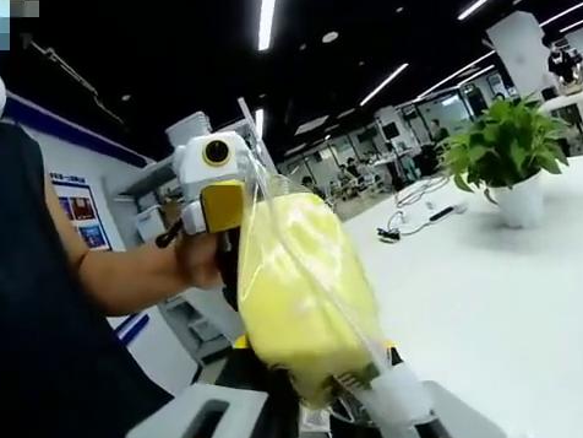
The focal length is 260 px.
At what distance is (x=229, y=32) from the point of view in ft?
6.97

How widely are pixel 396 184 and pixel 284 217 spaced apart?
527.5 centimetres

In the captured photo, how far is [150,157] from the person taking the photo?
328.6 centimetres

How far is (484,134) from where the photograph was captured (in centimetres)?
43.7

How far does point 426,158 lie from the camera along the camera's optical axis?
457.3cm

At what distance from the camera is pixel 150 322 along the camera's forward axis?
1.93 metres

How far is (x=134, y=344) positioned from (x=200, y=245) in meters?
2.02

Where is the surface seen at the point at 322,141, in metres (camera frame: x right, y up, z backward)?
(0.649, 1.640, -5.284)

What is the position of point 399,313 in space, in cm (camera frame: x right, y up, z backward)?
(23.0, -20.8, -49.8)

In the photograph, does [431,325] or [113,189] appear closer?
[431,325]

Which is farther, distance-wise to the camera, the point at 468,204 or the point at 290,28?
the point at 290,28

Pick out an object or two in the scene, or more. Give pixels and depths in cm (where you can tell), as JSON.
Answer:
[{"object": "clear plastic bag", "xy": [295, 287]}, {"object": "potted plant", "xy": [512, 158], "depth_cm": 40.2}]

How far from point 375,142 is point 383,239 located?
4.76 metres

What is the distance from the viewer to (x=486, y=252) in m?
0.50

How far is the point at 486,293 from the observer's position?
0.38 metres

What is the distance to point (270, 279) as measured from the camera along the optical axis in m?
0.07

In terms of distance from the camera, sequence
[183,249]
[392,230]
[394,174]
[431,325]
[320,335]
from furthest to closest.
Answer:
1. [394,174]
2. [392,230]
3. [431,325]
4. [183,249]
5. [320,335]

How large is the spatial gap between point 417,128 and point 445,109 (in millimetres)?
791
